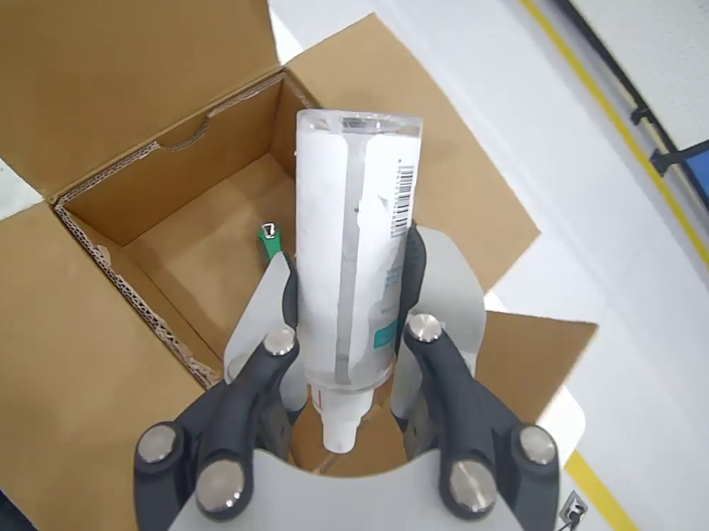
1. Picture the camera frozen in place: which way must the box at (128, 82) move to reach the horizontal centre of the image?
right
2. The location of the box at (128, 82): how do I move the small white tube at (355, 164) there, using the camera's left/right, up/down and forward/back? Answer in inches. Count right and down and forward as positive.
-6.7, -3.7, +5.8
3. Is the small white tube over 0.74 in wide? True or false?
True.
